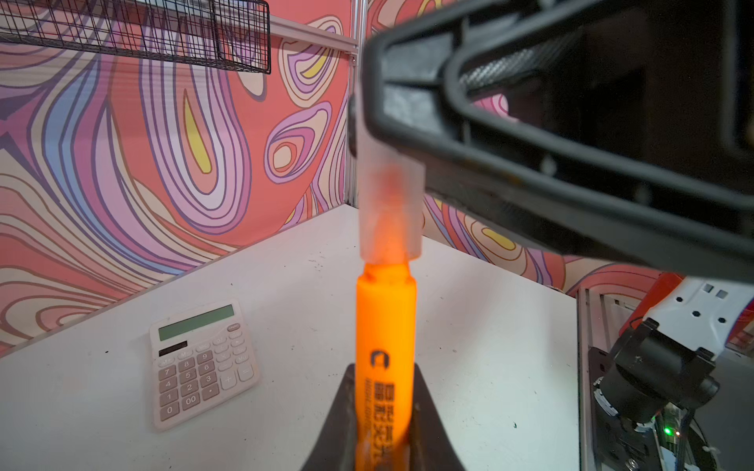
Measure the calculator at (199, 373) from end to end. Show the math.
Actual size ≈ 14.5 cm
Edges: (182, 313), (210, 408)
Size in the image = √((210 - 182)² + (408 - 313)²) = 99 px
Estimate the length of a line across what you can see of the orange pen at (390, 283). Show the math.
Actual size ≈ 1.4 cm
Edges: (357, 283), (415, 283)
Size in the image = 415 - 357 = 58 px
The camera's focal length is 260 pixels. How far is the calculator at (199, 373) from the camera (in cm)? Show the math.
Depth = focal length · actual size / size in the image = 260 · 14.5 / 99 = 38.1 cm
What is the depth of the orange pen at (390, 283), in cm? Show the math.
Depth = focal length · actual size / size in the image = 260 · 1.4 / 58 = 6.3 cm
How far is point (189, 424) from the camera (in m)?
0.324
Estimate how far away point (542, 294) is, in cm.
61.2
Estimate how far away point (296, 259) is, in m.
0.628
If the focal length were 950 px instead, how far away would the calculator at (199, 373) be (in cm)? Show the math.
Depth = focal length · actual size / size in the image = 950 · 14.5 / 99 = 139.1 cm
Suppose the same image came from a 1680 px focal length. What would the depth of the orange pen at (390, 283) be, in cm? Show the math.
Depth = focal length · actual size / size in the image = 1680 · 1.4 / 58 = 40.6 cm
